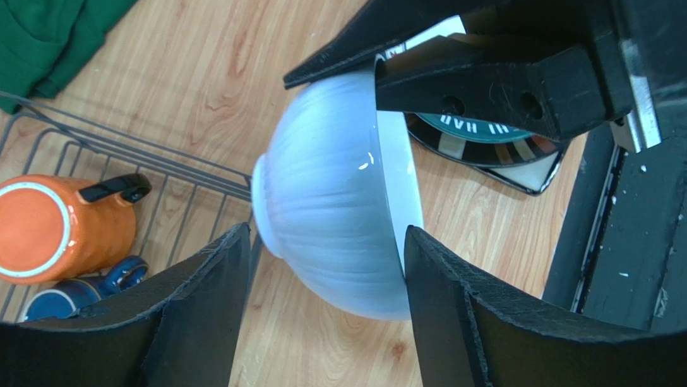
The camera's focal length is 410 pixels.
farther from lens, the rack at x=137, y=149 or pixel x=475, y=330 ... The rack at x=137, y=149
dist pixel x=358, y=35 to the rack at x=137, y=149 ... 34.2 centimeters
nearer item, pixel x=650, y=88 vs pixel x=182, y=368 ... Pixel x=182, y=368
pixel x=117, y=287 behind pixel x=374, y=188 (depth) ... 19.2 centimeters
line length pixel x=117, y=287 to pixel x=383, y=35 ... 30.7 centimeters
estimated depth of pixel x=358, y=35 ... 14.3 centimeters
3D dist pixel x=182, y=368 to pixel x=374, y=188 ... 8.0 centimeters
